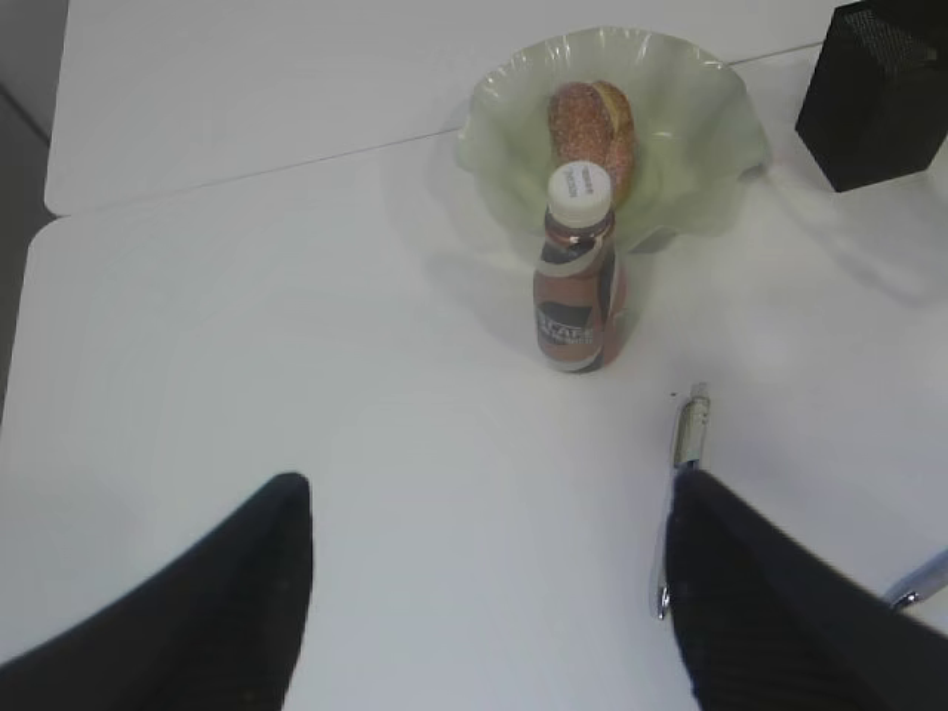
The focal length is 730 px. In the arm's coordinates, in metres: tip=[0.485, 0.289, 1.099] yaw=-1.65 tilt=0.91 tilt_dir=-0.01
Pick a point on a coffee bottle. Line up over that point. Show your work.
Coffee bottle: at (581, 282)
Spot straight below the gripper: (535, 695)
Offset right in the picture ~ 0.035 m
Offset up in the picture ~ 0.196 m
Picture right, in the arm's axes = (cos(yaw), sin(yaw)) = (cos(-1.65), sin(-1.65)) = (-0.079, -0.997)
Picture up, in the arm's axes = (-sin(yaw), cos(yaw)) = (0.997, -0.079)
Move = offset right * picture right + offset up * picture up = 0.035 * (-0.079, -0.997) + 0.196 * (0.997, -0.079) = (0.193, -0.050) m
Goal = tip + move = (0.485, 0.289) + (0.193, -0.050) = (0.678, 0.239) m
Length of the move = sqrt(0.193**2 + (-0.050)**2) = 0.199 m
Already lined up (within 0.02 m)? 0.199 >= 0.02, so no
